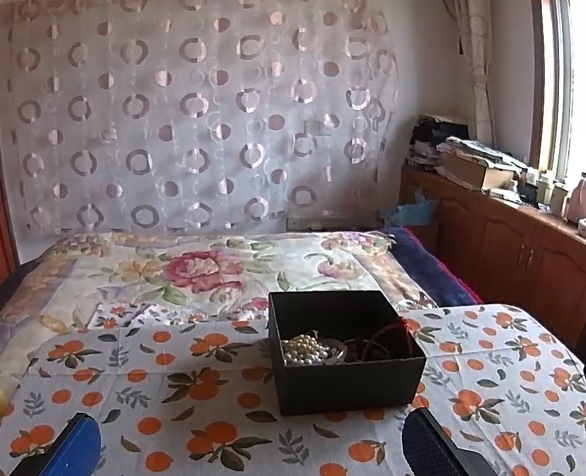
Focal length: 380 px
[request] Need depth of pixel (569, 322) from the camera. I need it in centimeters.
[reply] 116.9 cm
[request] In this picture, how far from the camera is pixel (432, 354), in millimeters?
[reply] 399 mm
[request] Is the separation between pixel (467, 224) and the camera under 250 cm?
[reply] yep
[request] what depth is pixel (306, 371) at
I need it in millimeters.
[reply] 283 mm
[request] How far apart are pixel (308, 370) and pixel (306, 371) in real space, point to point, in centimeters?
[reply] 0.2 cm
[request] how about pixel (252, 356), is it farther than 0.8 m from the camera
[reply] nope
